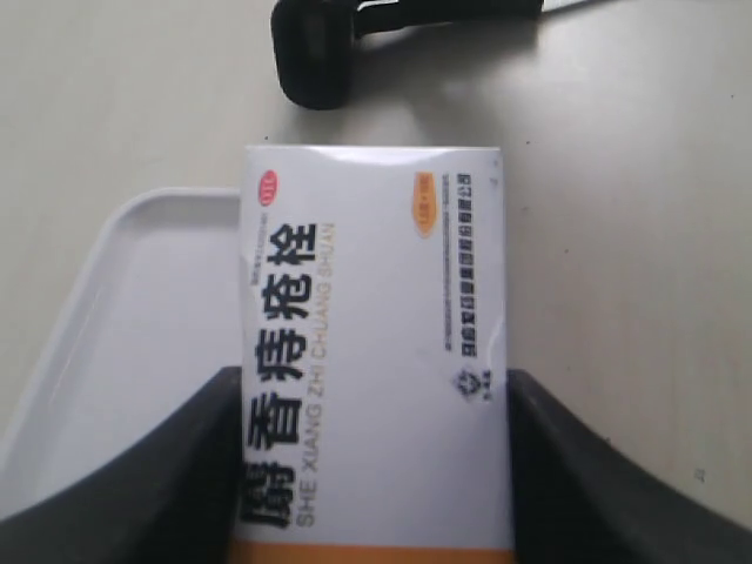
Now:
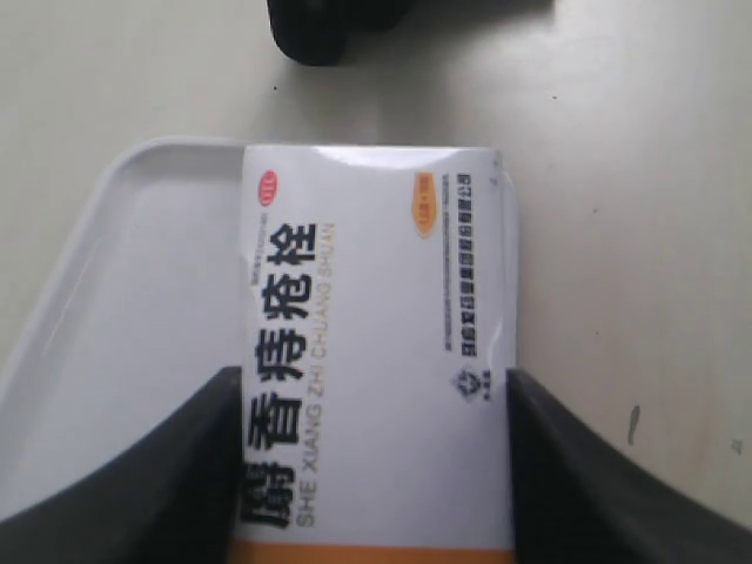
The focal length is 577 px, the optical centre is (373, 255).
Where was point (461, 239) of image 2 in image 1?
moved
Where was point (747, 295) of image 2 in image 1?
[709, 330]
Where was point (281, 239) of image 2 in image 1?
moved
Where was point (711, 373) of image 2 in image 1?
[676, 404]
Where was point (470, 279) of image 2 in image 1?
moved
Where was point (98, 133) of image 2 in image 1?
[100, 185]
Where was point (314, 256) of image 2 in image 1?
moved
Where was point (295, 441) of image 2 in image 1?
moved
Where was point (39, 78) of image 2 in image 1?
[44, 133]
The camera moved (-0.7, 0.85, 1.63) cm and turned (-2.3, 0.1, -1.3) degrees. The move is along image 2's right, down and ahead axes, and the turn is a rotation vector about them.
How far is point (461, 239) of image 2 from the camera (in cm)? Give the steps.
Match in image 1: it moved, so can't triangulate
Estimated depth ≈ 10.9 cm
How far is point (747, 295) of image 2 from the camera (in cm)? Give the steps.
Match in image 1: (709, 330)
Lens distortion: small
Without the rotation = (709, 330) rotated by (2.3, -0.1, 1.3) degrees = (705, 314)
Disparity in x = 705 - 747 = -42 px
Pixels from centre = 705 - 373 = 332 px
Depth = (focal length · move right - pixels from centre · move ahead) / disparity = (577 · (-0.7) - 332 · 1.63) / (-42) = (-403.9 - 541.16) / (-42) = -945.06 / (-42) = 22.5 cm
